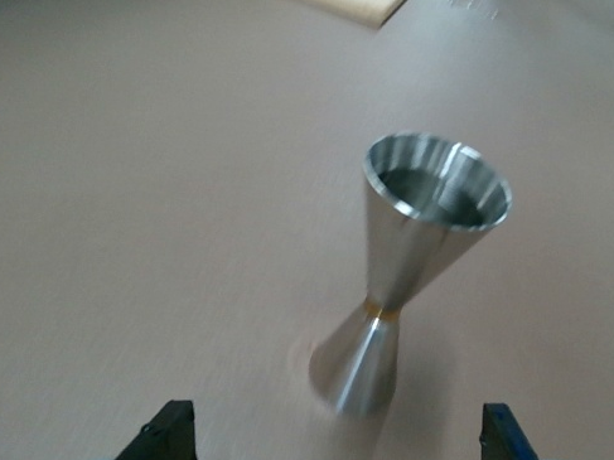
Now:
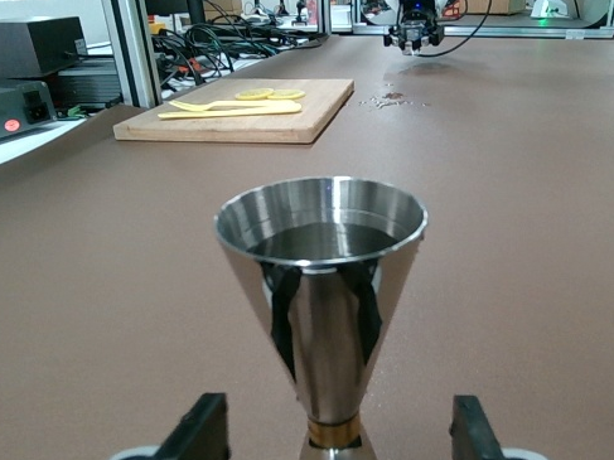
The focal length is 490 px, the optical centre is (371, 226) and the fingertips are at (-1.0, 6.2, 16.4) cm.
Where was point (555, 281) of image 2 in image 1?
[559, 237]
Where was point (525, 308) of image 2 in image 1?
[527, 252]
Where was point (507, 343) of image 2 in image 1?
[505, 275]
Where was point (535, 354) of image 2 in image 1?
[523, 292]
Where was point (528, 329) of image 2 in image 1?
[525, 270]
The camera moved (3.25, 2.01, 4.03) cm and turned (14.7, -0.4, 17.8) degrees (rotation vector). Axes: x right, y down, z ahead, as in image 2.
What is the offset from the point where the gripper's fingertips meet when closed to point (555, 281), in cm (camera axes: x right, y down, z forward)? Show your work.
Match in image 1: (559, 237)
Lens distortion: small
With the camera's turn undone = (559, 237) rotated by (-14.7, 0.4, -17.8) degrees = (581, 303)
Shift in x = 581 − 555 = 26 px
Pixels from centre = 581 − 371 = 210 px
Depth = (focal length × move right − pixels from centre × move ahead) / shift = (490 × 3.25 − 210 × 4.03) / 26 = (1592.5 − 846.3) / 26 = 746.2 / 26 = 28.7 cm
Right of the camera = (x − centre x) × depth / focal length = (555 − 371) × 28.7 / 490 = 10.8 cm
Down from the camera = (y − centre y) × depth / focal length = (281 − 226) × 28.7 / 490 = 3.2 cm
From the fingertips = (right, down, depth) − fingertips = (10.8, 3.2, 28.7) − (-1.0, 6.2, 16.4) = (11.8, -3.0, 12.3) cm
Between the fingers? no
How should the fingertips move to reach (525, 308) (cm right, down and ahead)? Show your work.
Match in image 1: (527, 252)
Lens distortion: small
With the camera's turn undone = (527, 252) rotated by (-14.7, 0.4, -17.8) degrees = (557, 328)
Shift in x = 557 − 525 = 32 px
Pixels from centre = 557 − 371 = 186 px
Depth = (focal length × move right − pixels from centre × move ahead) / shift = (490 × 3.25 − 186 × 4.03) / 32 = (1592.5 − 749.58) / 32 = 842.92 / 32 = 26.3 cm
Right of the camera = (x − centre x) × depth / focal length = (525 − 371) × 26.3 / 490 = 8.3 cm
Down from the camera = (y − centre y) × depth / focal length = (308 − 226) × 26.3 / 490 = 4.4 cm
From the fingertips = (right, down, depth) − fingertips = (8.3, 4.4, 26.3) − (-1.0, 6.2, 16.4) = (9.3, -1.8, 9.9) cm
Between the fingers? no
